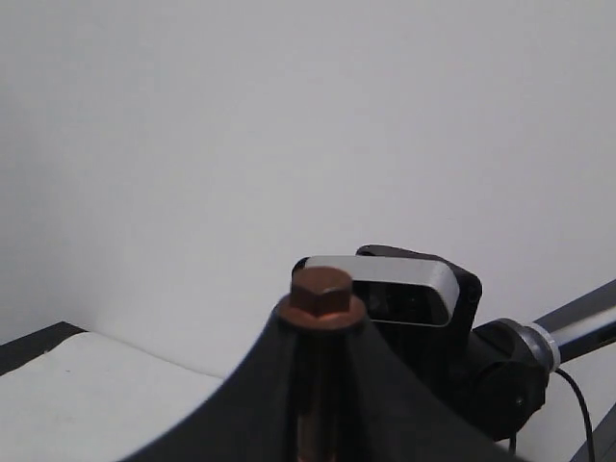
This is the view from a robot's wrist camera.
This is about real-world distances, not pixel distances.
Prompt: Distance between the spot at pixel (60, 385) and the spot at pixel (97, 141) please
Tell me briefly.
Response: roughly 359 mm

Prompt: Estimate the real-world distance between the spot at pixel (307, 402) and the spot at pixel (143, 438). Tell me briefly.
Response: About 610 mm apart.

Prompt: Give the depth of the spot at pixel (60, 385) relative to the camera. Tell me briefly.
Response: Estimated at 672 mm.

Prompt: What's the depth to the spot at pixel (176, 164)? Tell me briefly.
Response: Maybe 711 mm.

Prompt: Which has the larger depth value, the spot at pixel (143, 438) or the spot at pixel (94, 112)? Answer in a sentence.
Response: That's the spot at pixel (94, 112).

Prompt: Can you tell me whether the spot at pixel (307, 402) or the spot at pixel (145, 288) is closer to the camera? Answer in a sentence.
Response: The spot at pixel (307, 402) is nearer.

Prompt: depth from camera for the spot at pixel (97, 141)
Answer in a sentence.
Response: Its depth is about 739 mm.

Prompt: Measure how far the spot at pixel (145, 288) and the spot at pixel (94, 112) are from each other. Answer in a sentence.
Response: That's roughly 287 mm.

